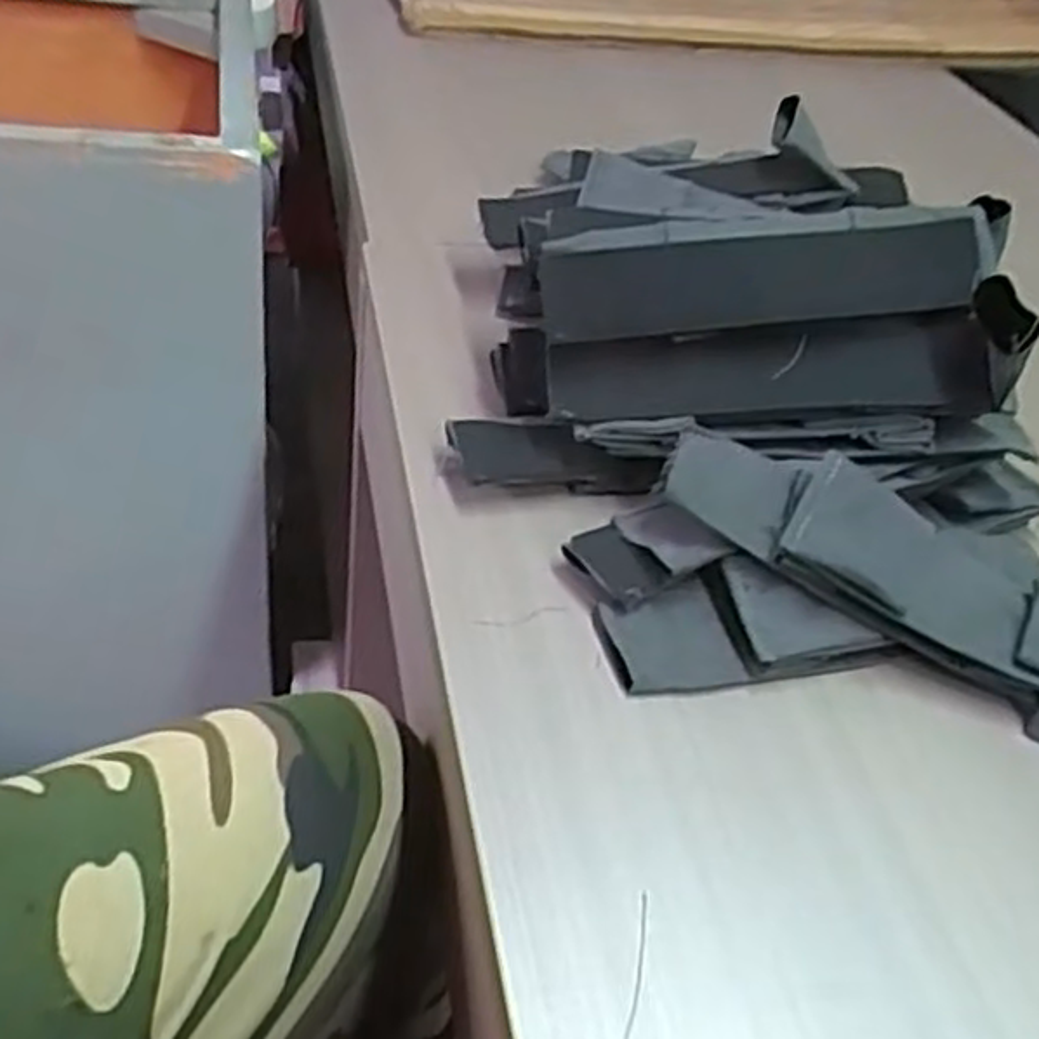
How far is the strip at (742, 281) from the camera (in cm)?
46.1
